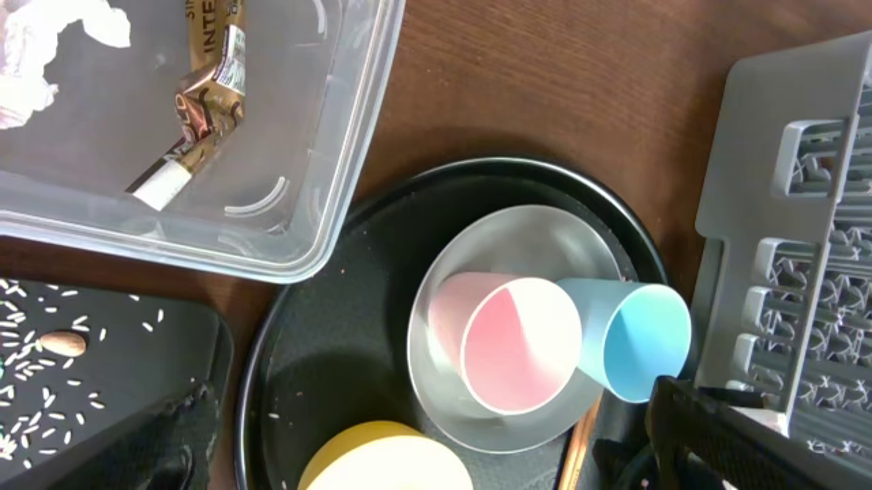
(1) State the position of the pink cup relative to the fingertips of the gripper as x, y, z values in inches, with the camera axes being x forward, y right, z up.
Solution: [6.4, 2.0, -1.3]
(2) Relative to the camera, where is the white tissue? Axes are x forward, y right, z up; units are inches.
Solution: [7.5, -6.9, 3.4]
